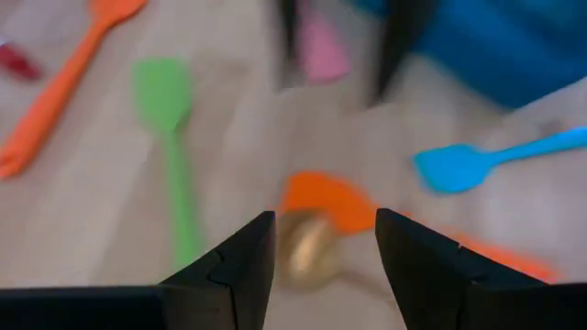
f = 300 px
Input: Need to know: does aligning with the green utensil near x=160, y=74 require a leftward move of the jaws? Answer yes or no.
Output: yes
Input: how much to move the arm left or right and up or down so it lines up with the orange spatula near x=13, y=150
(in mm)
Output: left 189 / up 2
Input: How far is the orange spatula near x=13, y=150 from where the picture was taken? (in mm)
Output: 186
Input: Would moving the gripper 71 millimeters in its pointing direction leave it still before the green utensil near x=160, y=74? Answer yes or no.
Output: yes
Input: Tell me the up/down offset of the green utensil near x=160, y=74 relative to the end effector's line of sight in the wrist image. (in mm)
Output: up 45
